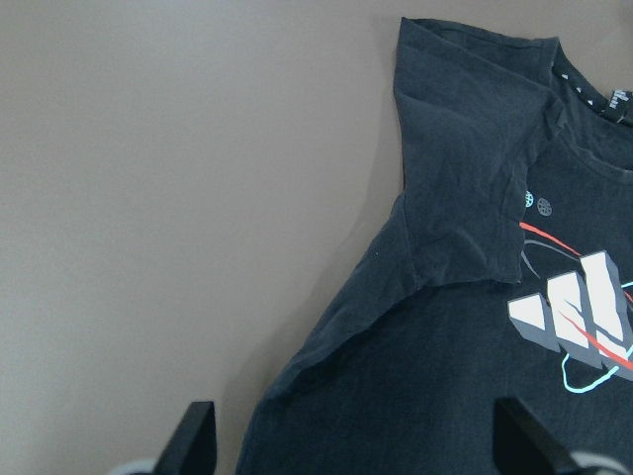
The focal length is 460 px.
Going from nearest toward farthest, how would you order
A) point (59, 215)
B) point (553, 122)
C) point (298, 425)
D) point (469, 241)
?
1. point (59, 215)
2. point (298, 425)
3. point (469, 241)
4. point (553, 122)

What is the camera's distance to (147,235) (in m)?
0.31

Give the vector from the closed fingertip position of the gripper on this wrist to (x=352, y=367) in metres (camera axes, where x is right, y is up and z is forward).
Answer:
(0.011, -0.037, 0.173)

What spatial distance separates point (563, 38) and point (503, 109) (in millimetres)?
171

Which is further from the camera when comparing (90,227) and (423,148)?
(423,148)

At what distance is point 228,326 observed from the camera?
1.027ft

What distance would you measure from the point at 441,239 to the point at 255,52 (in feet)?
0.69

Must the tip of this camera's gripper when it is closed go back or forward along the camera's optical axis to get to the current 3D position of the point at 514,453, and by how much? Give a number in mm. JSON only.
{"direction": "back", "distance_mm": 31}

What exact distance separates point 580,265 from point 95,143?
0.43 metres

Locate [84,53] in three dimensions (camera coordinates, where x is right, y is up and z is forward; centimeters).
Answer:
(-16.4, 12.7, 31.6)

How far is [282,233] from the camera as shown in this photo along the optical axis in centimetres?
34.0

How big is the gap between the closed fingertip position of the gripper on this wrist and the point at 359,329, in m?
0.16

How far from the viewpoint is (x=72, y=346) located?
0.28 metres

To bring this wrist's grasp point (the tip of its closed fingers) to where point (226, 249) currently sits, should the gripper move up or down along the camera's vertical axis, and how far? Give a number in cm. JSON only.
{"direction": "up", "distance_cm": 4.9}

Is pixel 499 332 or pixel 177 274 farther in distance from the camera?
pixel 499 332

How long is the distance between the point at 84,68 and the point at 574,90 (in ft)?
1.52

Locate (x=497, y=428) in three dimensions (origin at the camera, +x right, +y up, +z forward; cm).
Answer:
(5.5, -6.0, 14.3)

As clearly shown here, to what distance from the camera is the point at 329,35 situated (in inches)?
15.43

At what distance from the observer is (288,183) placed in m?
0.35

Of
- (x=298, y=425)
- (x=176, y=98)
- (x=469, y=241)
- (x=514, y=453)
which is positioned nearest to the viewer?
(x=514, y=453)

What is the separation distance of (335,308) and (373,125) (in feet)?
0.54

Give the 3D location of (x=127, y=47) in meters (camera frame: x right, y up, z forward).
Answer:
(-0.139, 0.136, 0.328)

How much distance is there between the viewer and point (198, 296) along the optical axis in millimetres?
310

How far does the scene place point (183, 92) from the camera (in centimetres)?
33.5

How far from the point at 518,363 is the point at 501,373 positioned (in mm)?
20

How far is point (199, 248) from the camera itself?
317mm

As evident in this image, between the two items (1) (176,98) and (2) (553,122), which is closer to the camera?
(1) (176,98)
